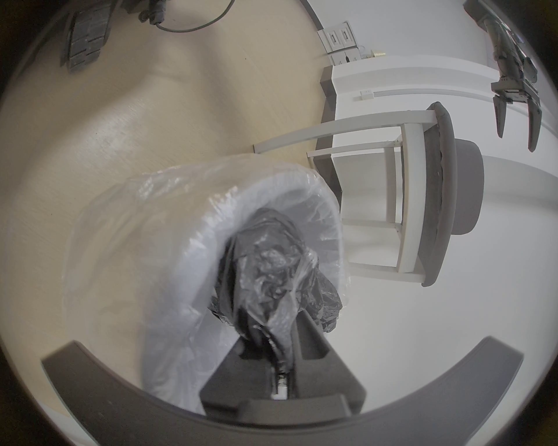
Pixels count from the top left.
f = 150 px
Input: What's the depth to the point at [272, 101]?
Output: The depth is 43.4 cm.
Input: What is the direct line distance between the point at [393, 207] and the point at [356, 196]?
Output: roughly 30.1 cm
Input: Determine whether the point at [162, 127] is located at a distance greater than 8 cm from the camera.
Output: Yes
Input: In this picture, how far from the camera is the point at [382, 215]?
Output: The depth is 69.8 cm.
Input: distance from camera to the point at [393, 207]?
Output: Depth: 53.7 cm.
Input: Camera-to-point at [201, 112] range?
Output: I'd estimate 24.2 cm.
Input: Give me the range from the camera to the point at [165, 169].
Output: Approximately 20.5 cm.
